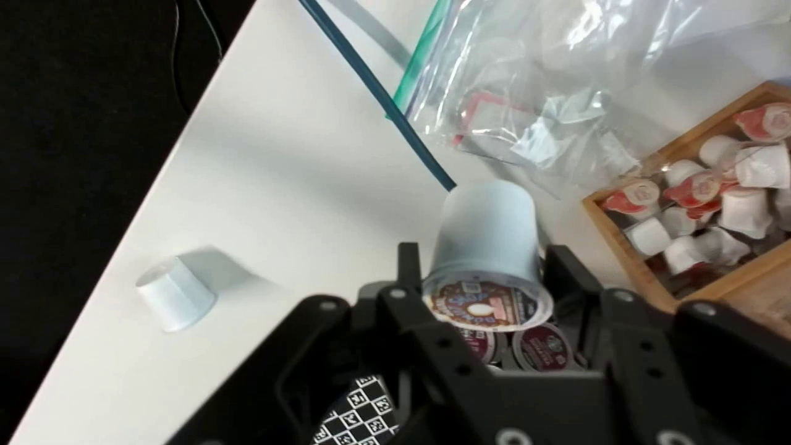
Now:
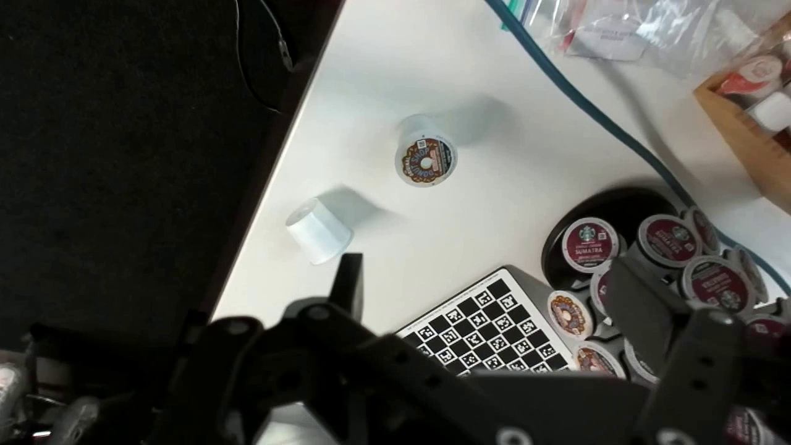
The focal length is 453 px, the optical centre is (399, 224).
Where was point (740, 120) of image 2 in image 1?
[616, 239]
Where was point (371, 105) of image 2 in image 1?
[247, 170]
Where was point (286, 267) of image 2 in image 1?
[141, 325]
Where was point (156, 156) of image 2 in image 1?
[64, 155]
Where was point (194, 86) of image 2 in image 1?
[120, 89]
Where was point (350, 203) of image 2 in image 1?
[218, 266]
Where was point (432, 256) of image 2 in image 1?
hidden
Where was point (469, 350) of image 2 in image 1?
[341, 431]
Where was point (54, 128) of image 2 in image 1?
out of view
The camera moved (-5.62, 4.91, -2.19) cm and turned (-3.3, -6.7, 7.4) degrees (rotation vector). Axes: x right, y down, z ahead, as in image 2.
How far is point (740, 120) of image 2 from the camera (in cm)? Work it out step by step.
In image 1: (616, 239)
Lens distortion: small
With the camera's turn undone = (616, 239) rotated by (3.3, 6.7, -7.4) degrees = (684, 179)
Parallax in y = 179 − 120 = 59 px
Pixels from centre = 179 − 224 = -45 px
Depth = (focal length × move down − pixels from centre × move ahead) ÷ parallax = (453 × 4.91 − (-45) × (-2.19)) ÷ 59 = (2224.23 − 98.55) ÷ 59 = 2125.68 ÷ 59 = 36.0 cm
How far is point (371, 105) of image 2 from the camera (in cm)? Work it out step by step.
In image 1: (247, 170)
Lens distortion: small
With the camera's turn undone = (247, 170) rotated by (3.3, 6.7, -7.4) degrees = (296, 162)
Parallax in x = 296 − 371 = -75 px
Pixels from centre = 296 − 399 = -103 px
Depth = (focal length × move right − pixels from centre × move ahead) ÷ parallax = (453 × (-5.62) − (-103) × (-2.19)) ÷ (-75) = (-2545.86 − 225.57) ÷ (-75) = -2771.43 ÷ (-75) = 37.0 cm
